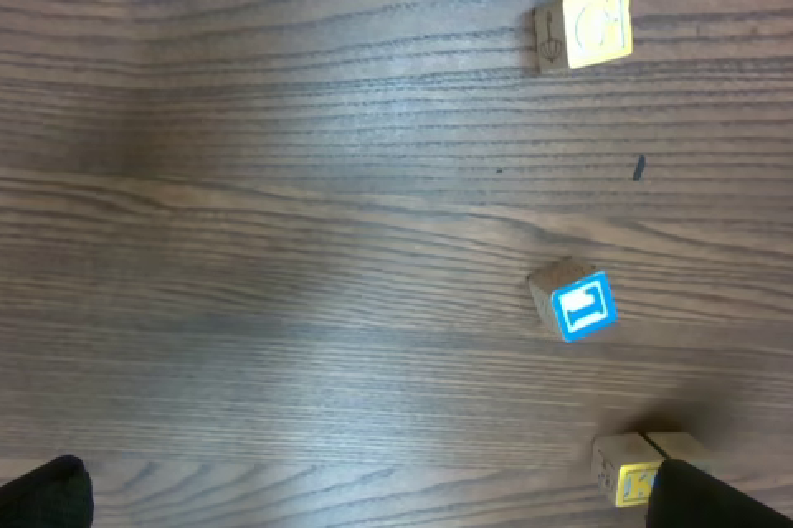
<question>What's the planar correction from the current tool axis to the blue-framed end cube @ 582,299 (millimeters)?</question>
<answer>You'd move 113 millimeters right and 49 millimeters down.</answer>
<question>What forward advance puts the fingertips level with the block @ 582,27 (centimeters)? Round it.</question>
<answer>19 centimeters forward.</answer>
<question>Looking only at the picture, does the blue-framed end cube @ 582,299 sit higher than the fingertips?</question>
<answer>Yes.</answer>
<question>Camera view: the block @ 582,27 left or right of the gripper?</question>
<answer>Right for the block @ 582,27.</answer>
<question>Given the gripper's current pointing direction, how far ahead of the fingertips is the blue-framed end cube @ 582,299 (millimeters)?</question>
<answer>Close to 176 millimeters.</answer>
